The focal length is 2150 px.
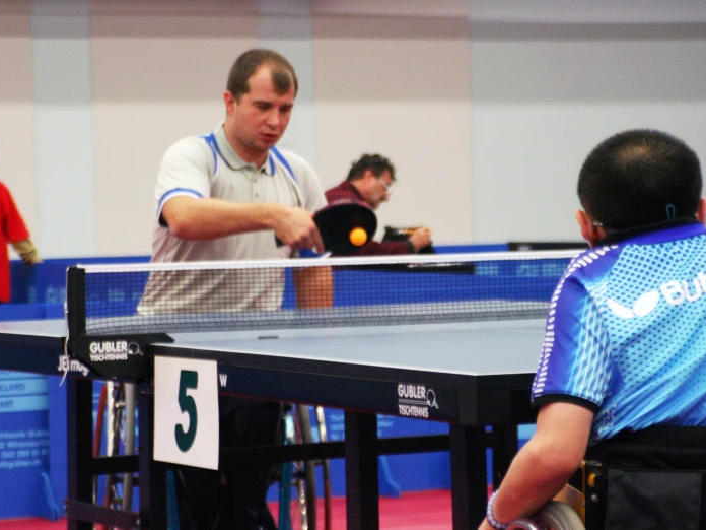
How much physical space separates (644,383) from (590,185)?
33 cm

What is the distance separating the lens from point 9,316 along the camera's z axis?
8.90 metres

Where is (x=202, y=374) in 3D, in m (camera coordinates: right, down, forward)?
(-0.28, 0.20, 4.00)

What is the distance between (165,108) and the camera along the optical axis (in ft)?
63.7

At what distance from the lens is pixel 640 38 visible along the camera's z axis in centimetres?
2198

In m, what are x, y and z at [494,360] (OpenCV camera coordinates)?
(0.23, 0.15, 3.45)

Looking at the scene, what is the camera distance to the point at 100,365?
428 centimetres

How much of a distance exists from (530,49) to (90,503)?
53.9ft

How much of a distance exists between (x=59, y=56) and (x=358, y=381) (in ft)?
51.4

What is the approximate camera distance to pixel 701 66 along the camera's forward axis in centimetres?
2231

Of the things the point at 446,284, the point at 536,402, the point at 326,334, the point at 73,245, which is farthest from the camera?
the point at 73,245

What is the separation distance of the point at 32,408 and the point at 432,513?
70.8 inches

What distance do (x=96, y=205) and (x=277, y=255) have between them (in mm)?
13339

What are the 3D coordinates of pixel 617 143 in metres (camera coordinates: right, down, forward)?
(0.37, -0.17, 2.97)

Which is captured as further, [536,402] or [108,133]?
[108,133]

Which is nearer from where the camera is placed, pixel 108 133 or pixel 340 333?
pixel 340 333

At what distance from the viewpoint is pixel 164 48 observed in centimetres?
1936

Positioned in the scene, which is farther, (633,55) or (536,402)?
(633,55)

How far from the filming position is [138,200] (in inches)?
762

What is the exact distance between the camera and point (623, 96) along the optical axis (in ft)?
71.9

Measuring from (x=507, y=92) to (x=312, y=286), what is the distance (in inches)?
617

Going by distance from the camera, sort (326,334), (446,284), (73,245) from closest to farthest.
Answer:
1. (326,334)
2. (446,284)
3. (73,245)

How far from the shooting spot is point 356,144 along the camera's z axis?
20251 mm
